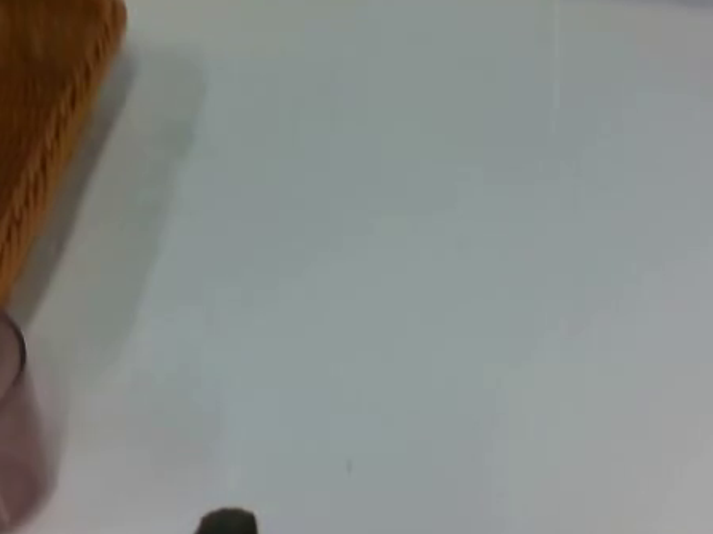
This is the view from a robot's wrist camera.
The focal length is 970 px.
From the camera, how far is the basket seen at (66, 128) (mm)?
Roughly 515 millimeters.
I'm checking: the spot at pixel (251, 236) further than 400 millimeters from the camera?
Yes
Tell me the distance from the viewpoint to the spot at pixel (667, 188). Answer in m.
Somewhere near 0.606 meters.
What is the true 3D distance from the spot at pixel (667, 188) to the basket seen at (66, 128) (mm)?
The distance is about 354 millimeters.
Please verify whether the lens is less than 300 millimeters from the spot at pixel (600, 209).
No
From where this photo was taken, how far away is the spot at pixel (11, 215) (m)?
It's roughly 0.459 meters from the lens.
